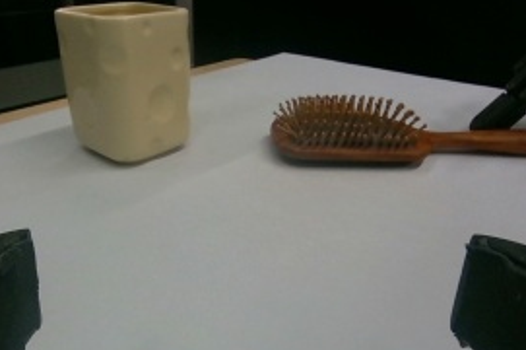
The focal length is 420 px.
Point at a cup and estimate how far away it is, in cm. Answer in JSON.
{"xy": [125, 37], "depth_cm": 29.0}
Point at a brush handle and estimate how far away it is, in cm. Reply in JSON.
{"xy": [497, 140], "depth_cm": 35.8}
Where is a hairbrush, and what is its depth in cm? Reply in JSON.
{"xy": [330, 129], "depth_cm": 33.8}
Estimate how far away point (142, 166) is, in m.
0.350
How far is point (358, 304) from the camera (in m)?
0.213
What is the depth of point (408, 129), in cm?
33.4
